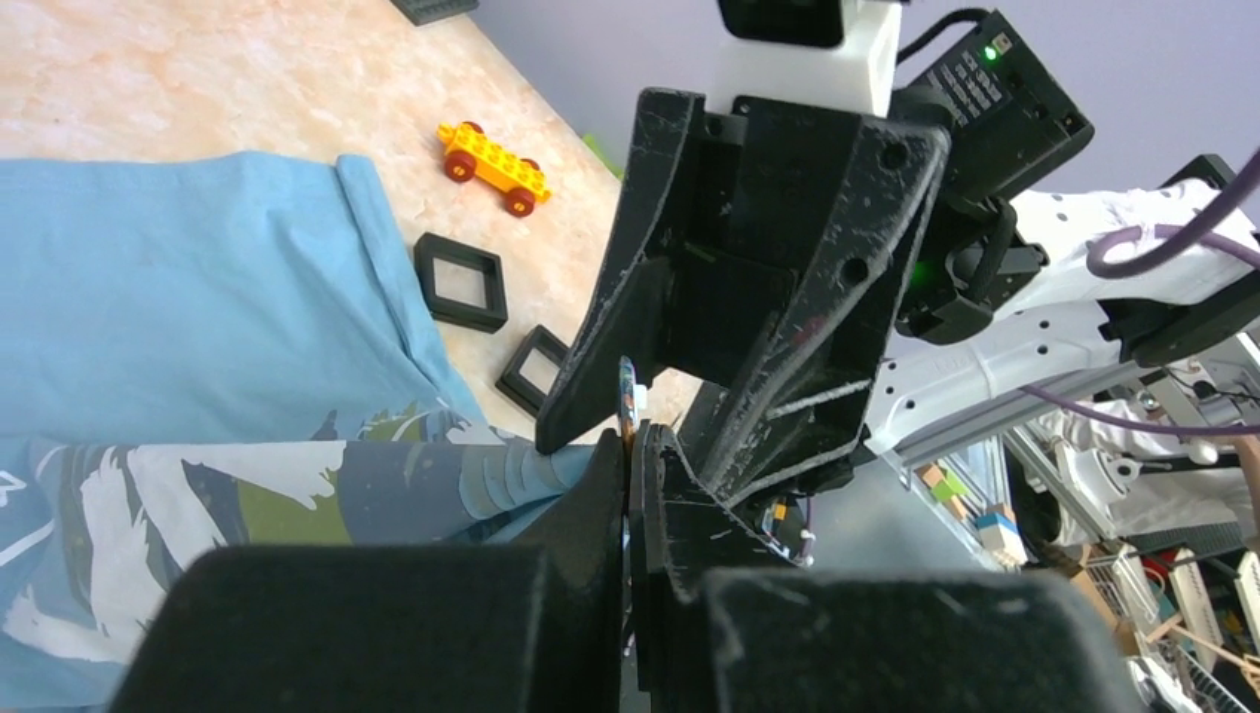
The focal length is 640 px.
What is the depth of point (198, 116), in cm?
44.7
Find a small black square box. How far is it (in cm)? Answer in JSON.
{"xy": [434, 248], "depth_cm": 51.8}
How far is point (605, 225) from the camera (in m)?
0.718
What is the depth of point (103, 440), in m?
0.319
